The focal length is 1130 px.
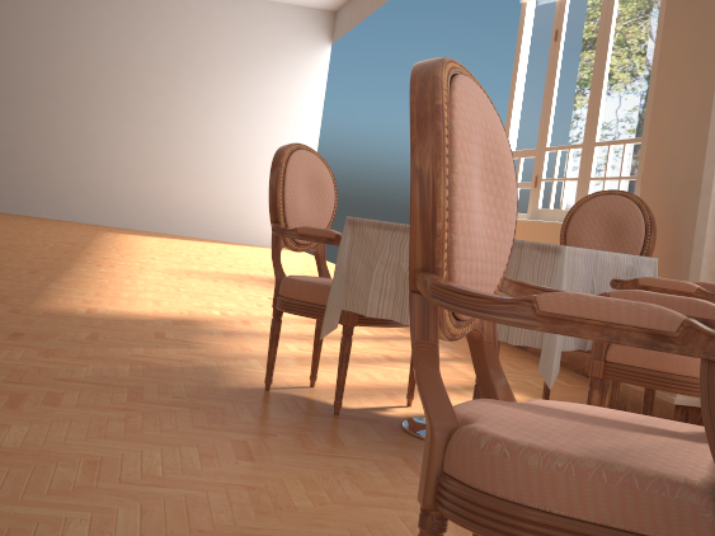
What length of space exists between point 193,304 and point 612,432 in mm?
5671

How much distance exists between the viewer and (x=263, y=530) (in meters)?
2.39

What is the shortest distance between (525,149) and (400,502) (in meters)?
5.50

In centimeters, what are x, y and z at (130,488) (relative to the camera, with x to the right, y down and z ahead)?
(-52, 50, 256)

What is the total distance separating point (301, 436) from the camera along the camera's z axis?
11.2 ft

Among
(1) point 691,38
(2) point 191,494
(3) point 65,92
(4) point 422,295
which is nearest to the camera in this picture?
(4) point 422,295

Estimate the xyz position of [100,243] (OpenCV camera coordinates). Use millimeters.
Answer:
(-2904, -281, 12668)

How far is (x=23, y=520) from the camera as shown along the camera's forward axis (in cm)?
222

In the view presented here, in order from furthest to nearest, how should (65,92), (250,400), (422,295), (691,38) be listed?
(65,92), (691,38), (250,400), (422,295)

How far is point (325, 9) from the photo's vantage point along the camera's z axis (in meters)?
18.4

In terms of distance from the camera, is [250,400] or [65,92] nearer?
[250,400]

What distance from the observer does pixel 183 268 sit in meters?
10.3

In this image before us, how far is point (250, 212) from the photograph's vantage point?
18.4 meters

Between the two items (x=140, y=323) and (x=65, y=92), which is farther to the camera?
(x=65, y=92)

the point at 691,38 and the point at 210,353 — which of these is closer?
the point at 691,38

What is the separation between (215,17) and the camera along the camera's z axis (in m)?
18.1

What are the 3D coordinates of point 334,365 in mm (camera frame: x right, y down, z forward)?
(-105, 440, 5136)

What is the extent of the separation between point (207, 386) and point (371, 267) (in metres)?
0.87

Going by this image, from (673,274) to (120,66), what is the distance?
14.7 metres

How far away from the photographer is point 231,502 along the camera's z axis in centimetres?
257

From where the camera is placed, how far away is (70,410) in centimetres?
331

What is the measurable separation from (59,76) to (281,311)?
14.6 meters

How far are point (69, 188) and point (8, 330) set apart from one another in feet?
44.3
